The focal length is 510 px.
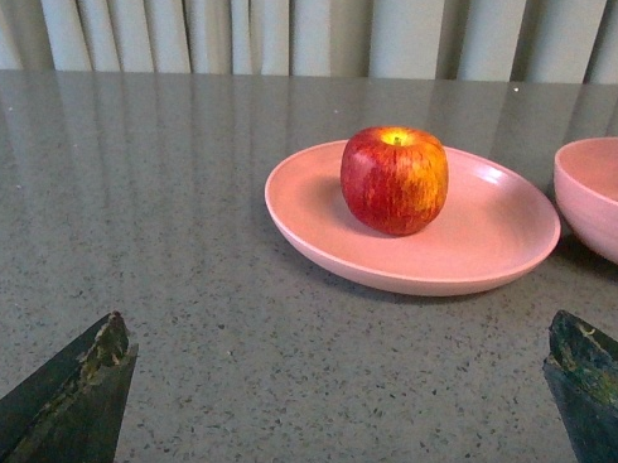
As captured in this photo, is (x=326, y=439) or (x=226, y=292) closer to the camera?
(x=326, y=439)

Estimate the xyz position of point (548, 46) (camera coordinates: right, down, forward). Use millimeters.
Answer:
(332, -258, 703)

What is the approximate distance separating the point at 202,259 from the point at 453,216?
0.596 ft

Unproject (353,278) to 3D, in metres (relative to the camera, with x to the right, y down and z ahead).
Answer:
(0.024, 0.025, 0.280)

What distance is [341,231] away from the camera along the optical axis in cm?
34.7

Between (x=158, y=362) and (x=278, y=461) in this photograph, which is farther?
(x=158, y=362)

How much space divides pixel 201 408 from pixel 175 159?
0.280 meters

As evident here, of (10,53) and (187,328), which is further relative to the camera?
(10,53)

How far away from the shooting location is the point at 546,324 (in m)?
0.284

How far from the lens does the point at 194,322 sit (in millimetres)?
269

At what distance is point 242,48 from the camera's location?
0.691 metres

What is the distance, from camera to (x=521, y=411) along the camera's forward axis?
0.232 meters

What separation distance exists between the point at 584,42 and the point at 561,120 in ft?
0.573

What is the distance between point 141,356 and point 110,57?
0.574 m

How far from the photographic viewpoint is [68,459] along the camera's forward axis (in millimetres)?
77

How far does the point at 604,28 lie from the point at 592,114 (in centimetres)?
16.1

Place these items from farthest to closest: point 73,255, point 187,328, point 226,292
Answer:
point 73,255 → point 226,292 → point 187,328

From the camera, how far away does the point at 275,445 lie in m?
0.210

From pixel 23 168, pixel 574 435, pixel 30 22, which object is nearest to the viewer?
pixel 574 435

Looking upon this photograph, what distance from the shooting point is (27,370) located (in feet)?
0.769

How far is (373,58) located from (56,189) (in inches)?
19.67

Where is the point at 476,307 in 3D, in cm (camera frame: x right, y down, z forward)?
(9.5, 4.3, 29.2)

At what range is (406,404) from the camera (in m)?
0.231
